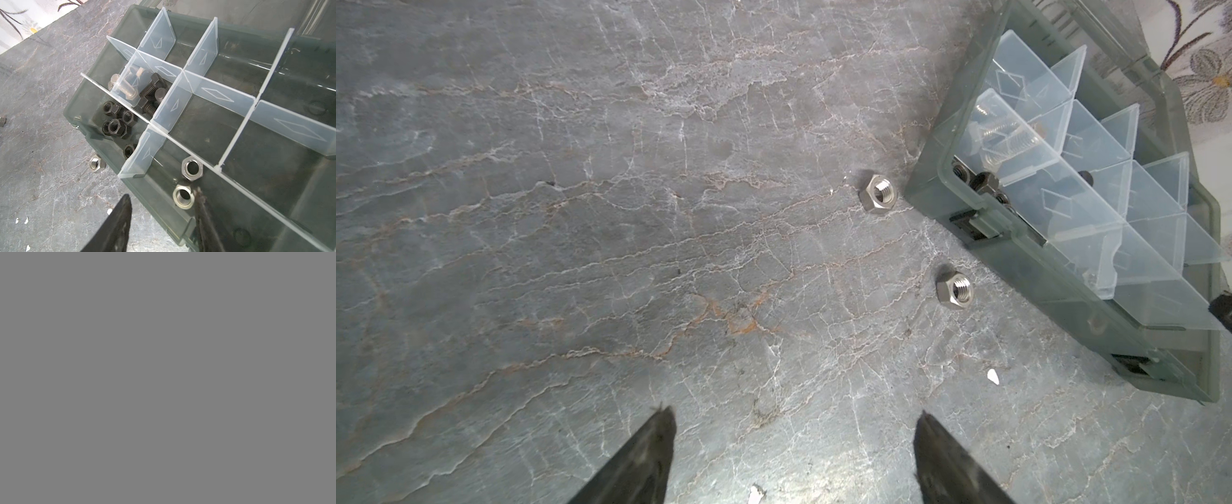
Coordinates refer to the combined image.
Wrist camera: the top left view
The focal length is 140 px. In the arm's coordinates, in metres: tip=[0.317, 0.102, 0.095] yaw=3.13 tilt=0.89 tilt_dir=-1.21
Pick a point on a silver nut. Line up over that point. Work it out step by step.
Silver nut: at (183, 196)
Where the gripper would land: (182, 193)
Gap right in the picture ≈ 0.000 m
Gap up in the picture ≈ -0.003 m
Picture right, in the arm's axes = (cos(yaw), sin(yaw)) = (cos(3.13), sin(3.13)) = (-1.000, 0.012)
Picture up, in the arm's axes = (-sin(yaw), cos(yaw)) = (-0.012, -1.000)
Move = gap right × picture right + gap up × picture up = 0.000 × (-1.000, 0.012) + (-0.003) × (-0.012, -1.000) = (0.000, 0.003) m
Target = tip + move = (0.317, 0.102) + (0.000, 0.003) = (0.317, 0.105) m
Length of the move = √(0.000² + 0.003²) = 0.003 m
Lined up to begin with (within 0.02 m)? 0.003 < 0.02, so yes
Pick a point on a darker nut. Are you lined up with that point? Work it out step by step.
Darker nut: at (192, 169)
Where the gripper would land: (182, 193)
Gap right in the picture ≈ 0.005 m
Gap up in the picture ≈ 0.021 m
Picture right, in the arm's axes = (cos(yaw), sin(yaw)) = (cos(3.13), sin(3.13)) = (-1.000, 0.012)
Picture up, in the arm's axes = (-sin(yaw), cos(yaw)) = (-0.012, -1.000)
Move = gap right × picture right + gap up × picture up = 0.005 × (-1.000, 0.012) + 0.021 × (-0.012, -1.000) = (-0.005, -0.021) m
Target = tip + move = (0.317, 0.102) + (-0.005, -0.021) = (0.312, 0.081) m
Length of the move = √((-0.005)² + (-0.021)²) = 0.022 m
Lined up (within 0.02 m)? 0.022 ≥ 0.02, so no
